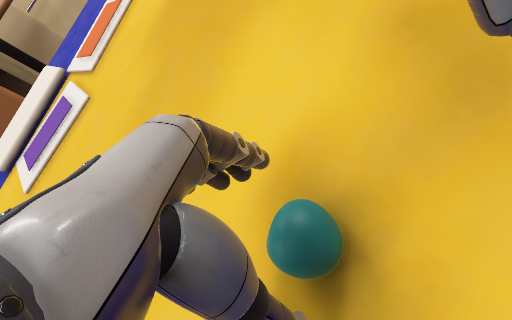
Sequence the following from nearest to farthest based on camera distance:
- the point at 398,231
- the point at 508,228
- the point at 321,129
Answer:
1. the point at 508,228
2. the point at 398,231
3. the point at 321,129

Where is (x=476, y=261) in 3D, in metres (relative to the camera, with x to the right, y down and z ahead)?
(0.142, 0.065, 0.207)

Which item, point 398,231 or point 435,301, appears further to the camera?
point 398,231

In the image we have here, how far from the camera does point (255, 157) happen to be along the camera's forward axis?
200 mm

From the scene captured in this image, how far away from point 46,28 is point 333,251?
2637 millimetres

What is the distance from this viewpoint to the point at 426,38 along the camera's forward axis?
0.957 feet

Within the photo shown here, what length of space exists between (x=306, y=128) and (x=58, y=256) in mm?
285

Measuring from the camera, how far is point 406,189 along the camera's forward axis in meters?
0.25

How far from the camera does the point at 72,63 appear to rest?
0.89 meters

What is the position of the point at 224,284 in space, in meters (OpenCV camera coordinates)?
(-0.010, 0.040, 0.102)

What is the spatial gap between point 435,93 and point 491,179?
0.274 feet

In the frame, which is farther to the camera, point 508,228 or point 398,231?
point 398,231

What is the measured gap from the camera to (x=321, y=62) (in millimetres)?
356

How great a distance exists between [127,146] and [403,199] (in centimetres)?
21.3

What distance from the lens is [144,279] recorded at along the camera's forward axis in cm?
8.0

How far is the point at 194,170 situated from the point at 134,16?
788 millimetres

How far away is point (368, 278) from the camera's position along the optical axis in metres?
0.24

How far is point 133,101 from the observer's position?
59.3 cm

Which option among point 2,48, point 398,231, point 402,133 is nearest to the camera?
point 398,231

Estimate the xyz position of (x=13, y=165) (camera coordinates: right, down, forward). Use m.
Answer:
(-0.673, 0.015, 0.895)

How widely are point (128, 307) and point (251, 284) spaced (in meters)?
0.05

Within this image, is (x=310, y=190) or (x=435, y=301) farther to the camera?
(x=310, y=190)

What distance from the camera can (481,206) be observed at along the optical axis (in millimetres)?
217
